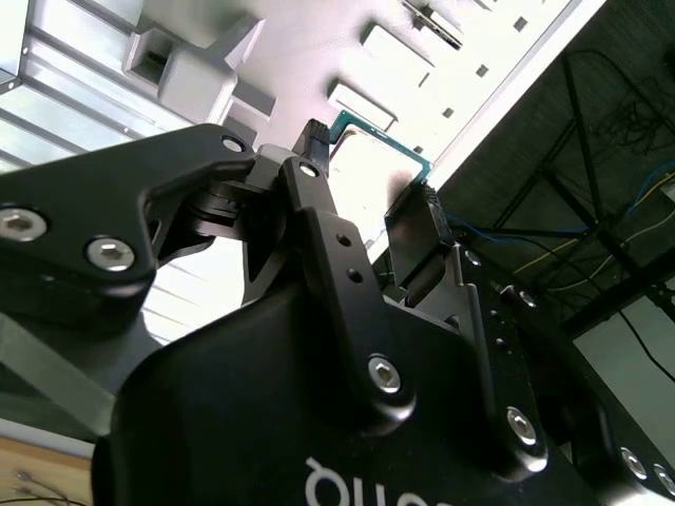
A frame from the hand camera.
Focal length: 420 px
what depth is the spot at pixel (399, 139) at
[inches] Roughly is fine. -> 14
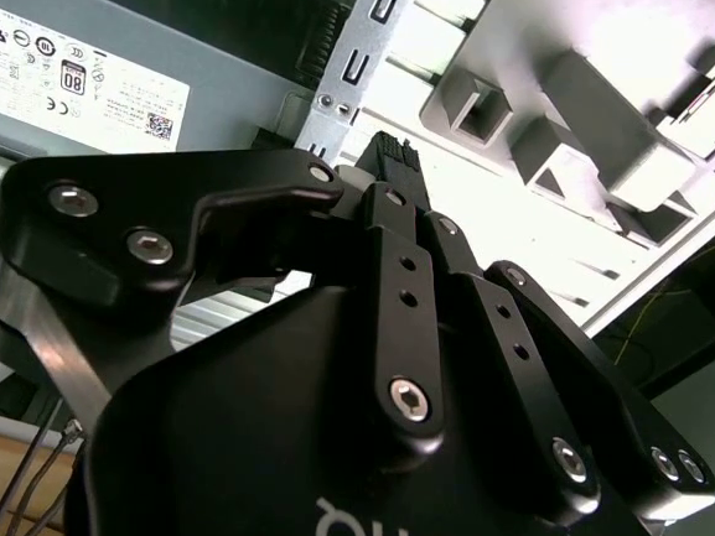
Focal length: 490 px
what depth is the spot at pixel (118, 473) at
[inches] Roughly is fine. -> 2
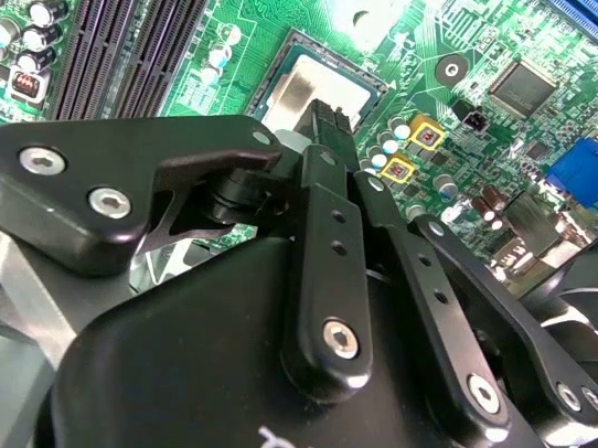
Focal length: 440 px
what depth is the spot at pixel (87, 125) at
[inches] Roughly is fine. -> 3
